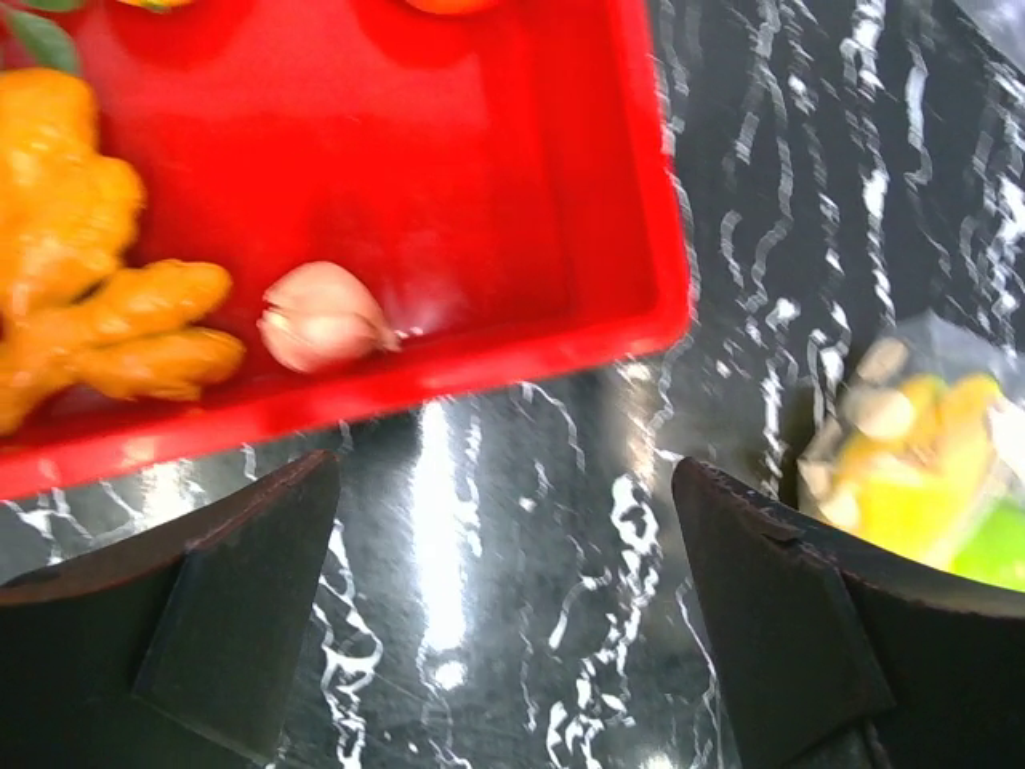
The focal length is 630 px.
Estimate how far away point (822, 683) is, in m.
0.079
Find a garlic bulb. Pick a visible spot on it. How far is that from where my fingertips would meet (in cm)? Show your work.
Where the fingertips would meet: at (506, 471), depth ≈ 14.9 cm
Garlic bulb: at (322, 318), depth ≈ 24.4 cm
Ahead = object depth − fingertip depth = 24.4 − 14.9 = 9.5 cm
Right of the fingertips ≈ -7.3 cm
Down from the fingertips ≈ -4.8 cm
Total distance = √(ahead² + right² + down²) = √(9.5² + (-7.3)² + (-4.8)²) = 12.9 cm
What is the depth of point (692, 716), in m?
0.360
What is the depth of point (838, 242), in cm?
37.7
